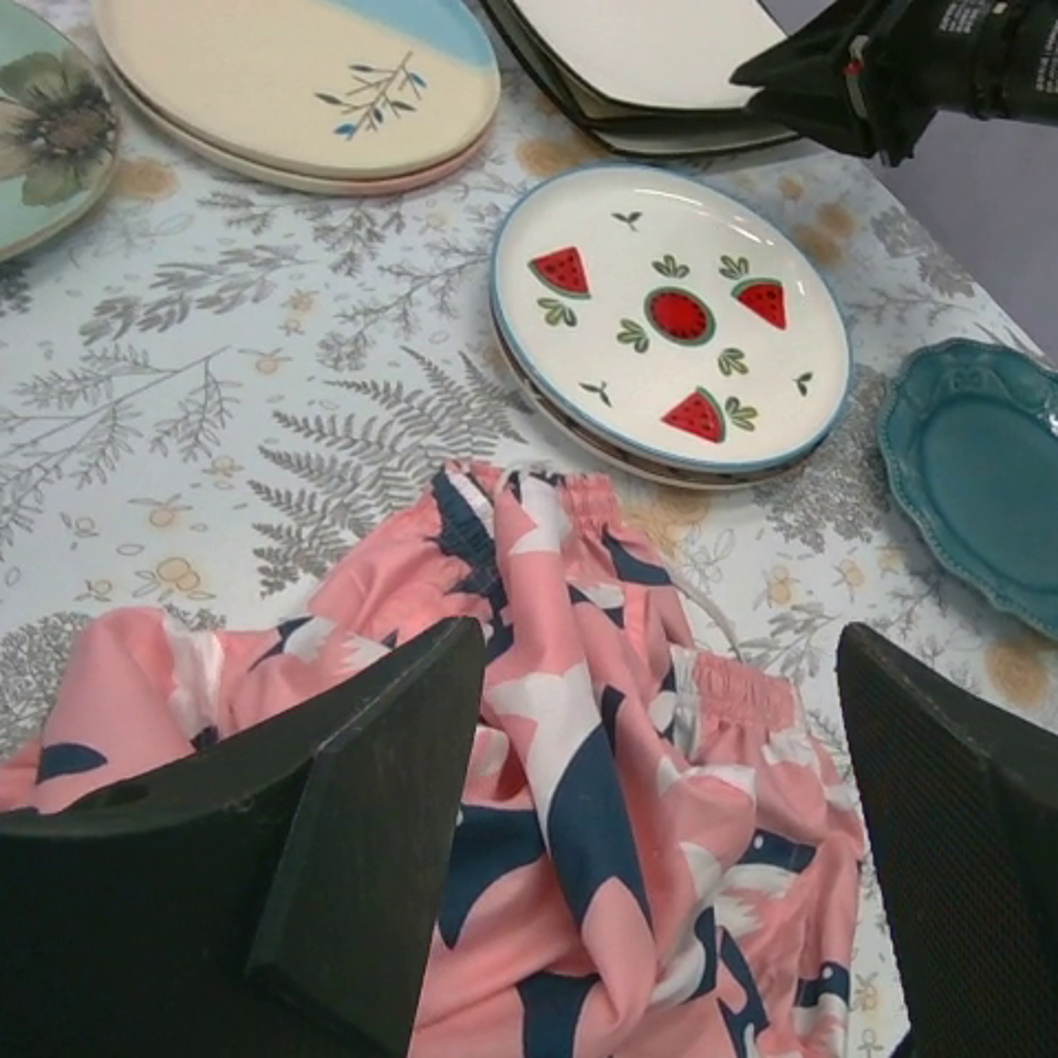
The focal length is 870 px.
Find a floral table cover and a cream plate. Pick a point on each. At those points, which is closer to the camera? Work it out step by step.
Floral table cover: pixel (234, 369), depth ≈ 38.8 cm
Cream plate: pixel (338, 89), depth ≈ 47.0 cm
Depths: 38.8 < 47.0
Closer to the camera: floral table cover
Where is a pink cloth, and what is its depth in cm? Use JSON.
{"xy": [651, 893], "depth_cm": 25.5}
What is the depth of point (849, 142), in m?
0.48
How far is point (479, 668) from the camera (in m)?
0.15
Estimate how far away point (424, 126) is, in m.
0.48
